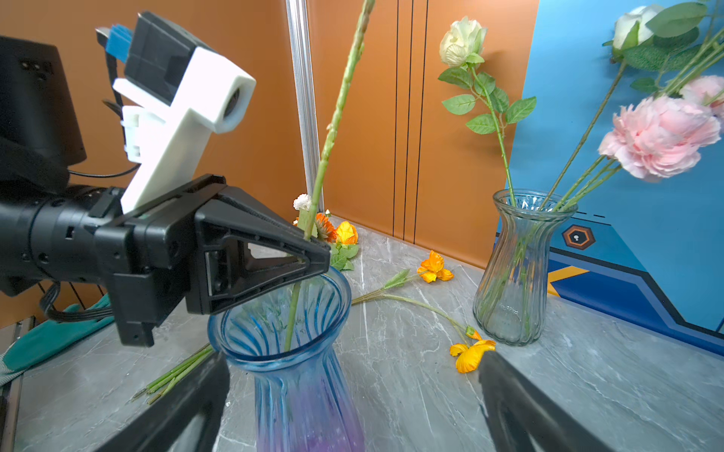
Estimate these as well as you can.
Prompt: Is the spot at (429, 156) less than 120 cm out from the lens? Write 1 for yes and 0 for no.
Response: 1

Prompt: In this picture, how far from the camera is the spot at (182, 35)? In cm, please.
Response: 12.4

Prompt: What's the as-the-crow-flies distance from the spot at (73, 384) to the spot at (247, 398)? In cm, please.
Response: 27.4

